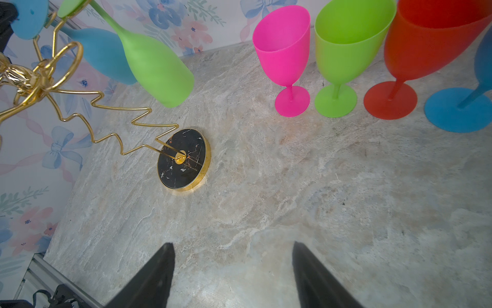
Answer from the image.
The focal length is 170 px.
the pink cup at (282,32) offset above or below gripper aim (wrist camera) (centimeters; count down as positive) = -12.7
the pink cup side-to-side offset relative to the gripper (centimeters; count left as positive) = -8.7
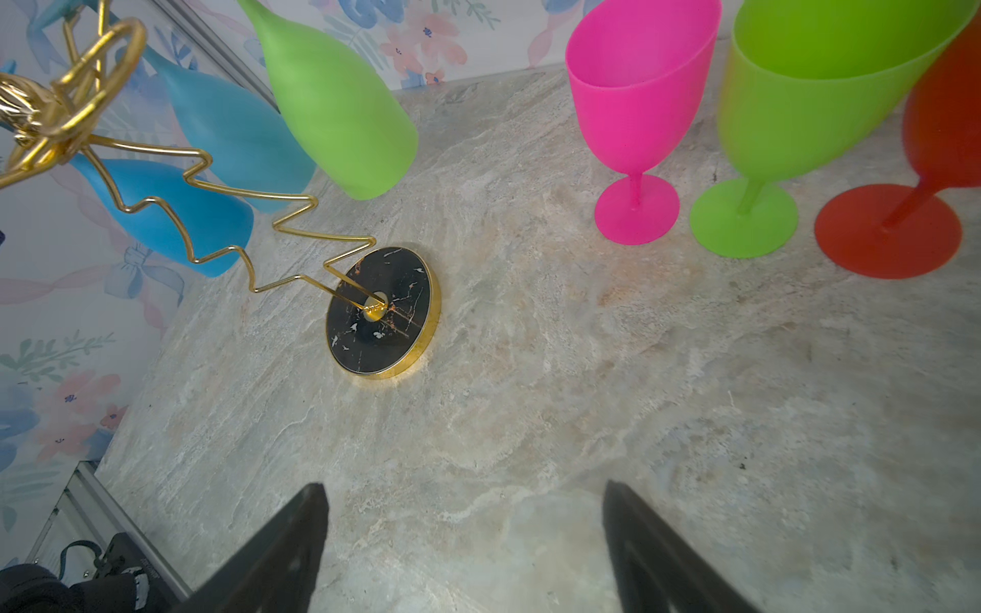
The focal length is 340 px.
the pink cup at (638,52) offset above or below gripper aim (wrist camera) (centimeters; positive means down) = -12.8
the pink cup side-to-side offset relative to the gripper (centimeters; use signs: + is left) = -12.5
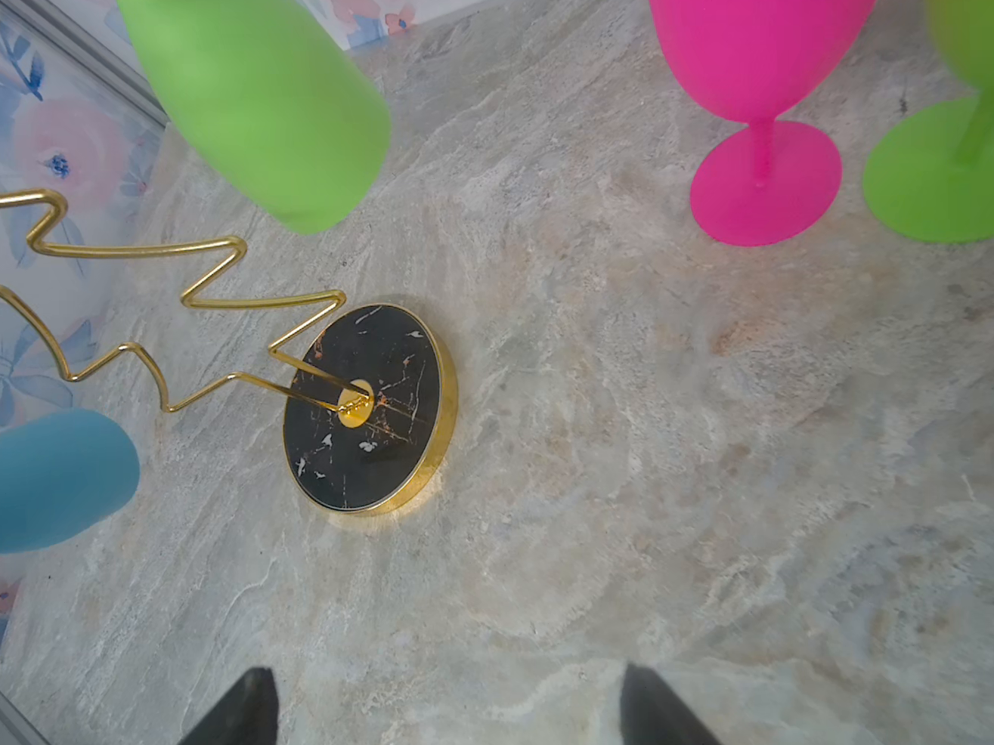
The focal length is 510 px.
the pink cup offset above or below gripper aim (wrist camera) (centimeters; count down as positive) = -12.0
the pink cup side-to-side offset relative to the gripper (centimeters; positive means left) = -10.9
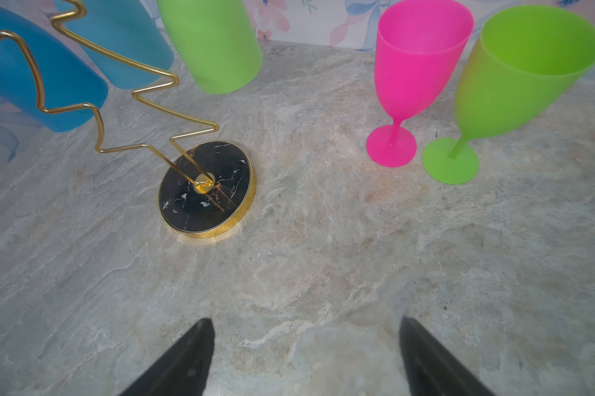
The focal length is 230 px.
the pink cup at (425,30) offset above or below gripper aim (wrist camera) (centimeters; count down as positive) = -13.2
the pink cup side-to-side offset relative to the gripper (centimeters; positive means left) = -13.0
